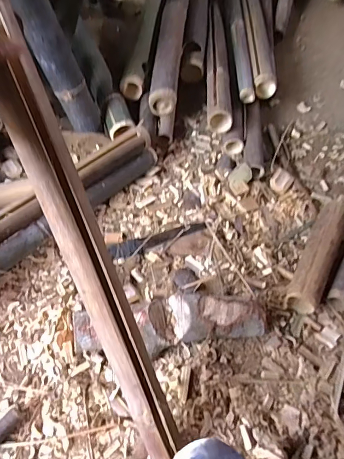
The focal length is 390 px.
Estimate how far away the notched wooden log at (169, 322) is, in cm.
69.0
